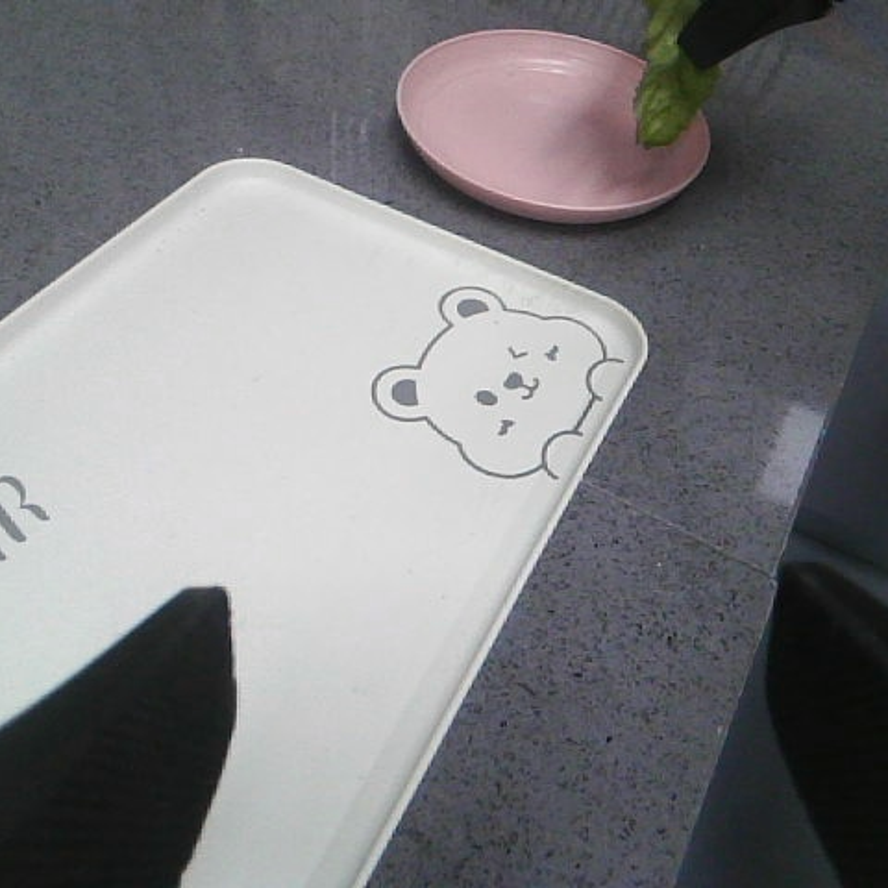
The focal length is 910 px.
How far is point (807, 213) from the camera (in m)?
0.578
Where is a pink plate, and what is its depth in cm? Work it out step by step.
Location: (520, 115)
Edges: (398, 96), (706, 157)
Span in pixels = sqrt((706 - 398)^2 + (157 - 96)^2) = 314 px
Physical span ≈ 19.3 cm
Distance from the camera = focal length * physical span / span in pixels = 910 * 19.3 / 314 = 55.9 cm
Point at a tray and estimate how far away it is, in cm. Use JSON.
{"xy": [293, 396], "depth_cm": 42.5}
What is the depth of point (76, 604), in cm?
34.7
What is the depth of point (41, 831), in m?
0.067
